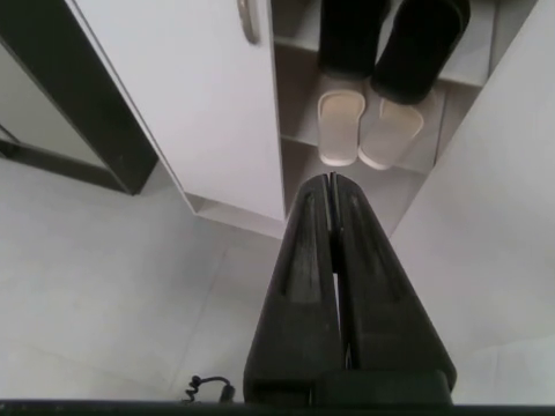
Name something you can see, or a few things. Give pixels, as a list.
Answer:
- white slippers [340,125]

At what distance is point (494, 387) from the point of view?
2.485 feet

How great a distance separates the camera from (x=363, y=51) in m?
0.484

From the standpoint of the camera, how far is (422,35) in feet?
1.483

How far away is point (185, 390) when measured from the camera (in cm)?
87.9

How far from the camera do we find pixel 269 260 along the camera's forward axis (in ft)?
3.092

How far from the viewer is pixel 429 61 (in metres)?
0.456

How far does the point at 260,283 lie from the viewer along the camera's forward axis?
926mm

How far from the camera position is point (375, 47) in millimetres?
490
